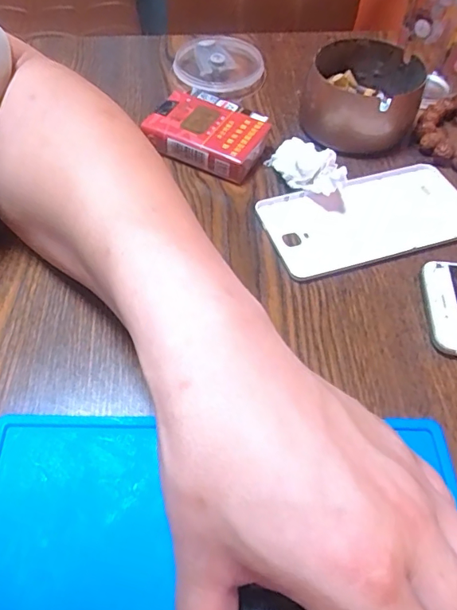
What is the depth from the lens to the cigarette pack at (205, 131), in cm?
36.7
